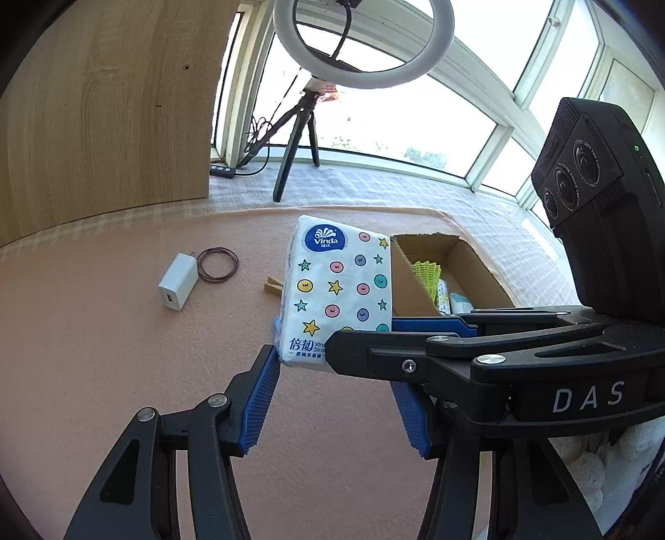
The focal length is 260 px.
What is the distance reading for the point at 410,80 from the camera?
11.04 inches

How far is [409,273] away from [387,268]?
0.161m

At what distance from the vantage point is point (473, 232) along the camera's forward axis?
0.605 meters

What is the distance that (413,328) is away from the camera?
12.5 centimetres

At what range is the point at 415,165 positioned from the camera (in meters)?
0.743

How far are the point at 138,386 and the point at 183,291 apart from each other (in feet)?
0.344

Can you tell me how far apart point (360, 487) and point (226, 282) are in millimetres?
251

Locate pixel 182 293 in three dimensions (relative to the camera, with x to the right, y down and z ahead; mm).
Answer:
(-150, 9, 222)

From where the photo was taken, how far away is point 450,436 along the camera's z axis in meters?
0.058

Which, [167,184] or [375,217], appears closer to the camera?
[167,184]

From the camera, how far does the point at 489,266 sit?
0.493 metres

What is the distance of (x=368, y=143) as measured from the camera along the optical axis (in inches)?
24.08

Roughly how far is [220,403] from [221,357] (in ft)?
0.531

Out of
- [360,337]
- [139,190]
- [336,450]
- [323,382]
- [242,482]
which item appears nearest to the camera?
[360,337]

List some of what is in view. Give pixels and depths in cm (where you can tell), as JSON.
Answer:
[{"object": "pink mat", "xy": [104, 353]}, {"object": "wooden panel", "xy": [104, 116]}, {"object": "open cardboard box", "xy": [415, 290], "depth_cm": 27.8}, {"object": "ring light tripod", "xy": [296, 135]}, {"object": "white Vinda tissue pack", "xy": [336, 286], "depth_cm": 11.7}, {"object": "white charger", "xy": [177, 283], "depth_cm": 21.0}]

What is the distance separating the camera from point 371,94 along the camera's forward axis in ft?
1.624

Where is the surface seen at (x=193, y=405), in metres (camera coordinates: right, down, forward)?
(-0.121, 0.105, 0.178)

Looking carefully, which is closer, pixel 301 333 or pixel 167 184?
pixel 301 333
